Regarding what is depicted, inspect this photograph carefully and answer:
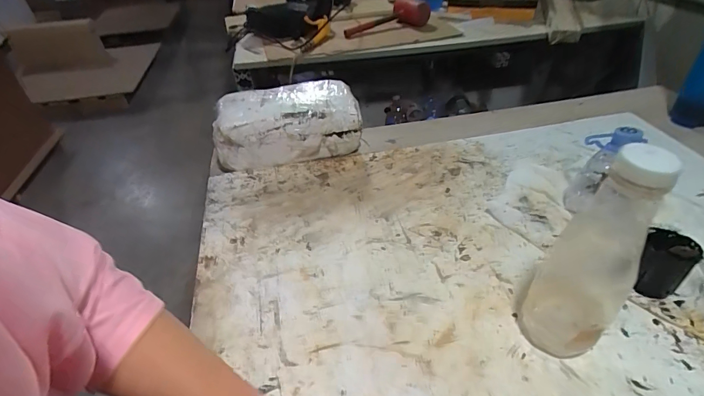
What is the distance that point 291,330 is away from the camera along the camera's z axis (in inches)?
17.16

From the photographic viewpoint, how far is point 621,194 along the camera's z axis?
29.3cm

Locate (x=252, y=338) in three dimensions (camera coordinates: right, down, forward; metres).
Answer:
(-0.112, 0.158, 0.433)

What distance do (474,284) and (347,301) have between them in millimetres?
161

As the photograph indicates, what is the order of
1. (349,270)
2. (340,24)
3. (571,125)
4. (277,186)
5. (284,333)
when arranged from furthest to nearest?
(340,24)
(571,125)
(277,186)
(349,270)
(284,333)

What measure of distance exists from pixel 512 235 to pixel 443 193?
0.130 m

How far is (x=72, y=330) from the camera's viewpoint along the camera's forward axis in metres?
0.219

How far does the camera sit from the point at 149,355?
0.304 m

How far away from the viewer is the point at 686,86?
749 millimetres

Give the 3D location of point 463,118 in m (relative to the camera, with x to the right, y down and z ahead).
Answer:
(0.232, -0.165, 0.800)

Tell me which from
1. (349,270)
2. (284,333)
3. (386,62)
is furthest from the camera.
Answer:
(386,62)

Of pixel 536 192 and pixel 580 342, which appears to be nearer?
pixel 580 342

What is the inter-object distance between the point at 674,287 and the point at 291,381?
1.473 feet

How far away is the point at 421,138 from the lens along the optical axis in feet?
2.446

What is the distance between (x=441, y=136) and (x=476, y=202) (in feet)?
0.647

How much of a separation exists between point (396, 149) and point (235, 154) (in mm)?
291

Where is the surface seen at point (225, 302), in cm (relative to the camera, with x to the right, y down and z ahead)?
(-15.4, 12.8, 47.0)

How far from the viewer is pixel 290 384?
38.9cm

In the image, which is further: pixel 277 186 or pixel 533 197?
pixel 277 186

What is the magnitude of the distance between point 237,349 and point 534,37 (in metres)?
1.447

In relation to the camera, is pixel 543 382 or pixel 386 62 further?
pixel 386 62

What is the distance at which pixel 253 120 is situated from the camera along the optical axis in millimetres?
646

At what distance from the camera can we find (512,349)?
1.350 ft
